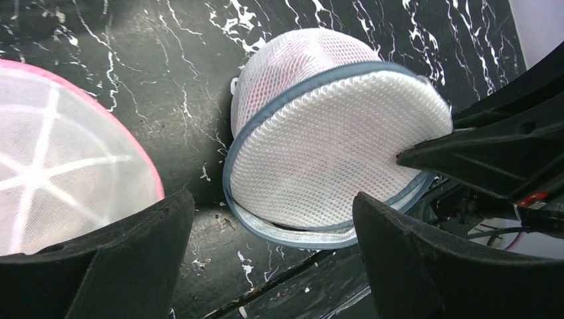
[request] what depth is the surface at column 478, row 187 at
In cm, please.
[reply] Approximately 20.9 cm.
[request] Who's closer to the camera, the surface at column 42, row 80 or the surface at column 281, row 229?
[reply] The surface at column 42, row 80, it seems.
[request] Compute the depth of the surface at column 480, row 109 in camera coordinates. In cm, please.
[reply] Around 19.1 cm.
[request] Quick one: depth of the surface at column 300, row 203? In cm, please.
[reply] It's roughly 23.1 cm from the lens.
